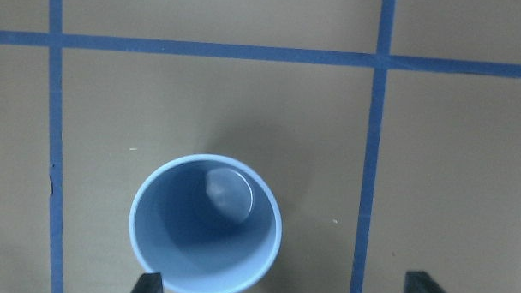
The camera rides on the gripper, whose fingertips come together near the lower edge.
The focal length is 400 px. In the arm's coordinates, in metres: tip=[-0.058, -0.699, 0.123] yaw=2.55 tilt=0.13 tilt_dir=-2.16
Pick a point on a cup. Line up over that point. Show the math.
Cup: pixel (217, 239)
Spot straight below the gripper: (278, 252)
Offset right in the picture ≈ -0.042 m
Offset up in the picture ≈ -0.010 m, after correcting for the viewing angle (in raw pixels, the point is above the landing spot)
Picture right, in the arm's axes = (cos(yaw), sin(yaw)) = (cos(2.55), sin(2.55)) = (-0.830, 0.558)
Picture up, in the arm's axes = (-sin(yaw), cos(yaw)) = (-0.558, -0.830)
Move = offset right × picture right + offset up × picture up = -0.042 × (-0.830, 0.558) + (-0.010) × (-0.558, -0.830) = (0.040, -0.015) m
New position = tip + move = (-0.058, -0.699) + (0.040, -0.015) = (-0.018, -0.714) m
Length of the move = √(0.040² + (-0.015)²) = 0.043 m
Lined up before moving (within 0.02 m)? 0.043 ≥ 0.02, so no
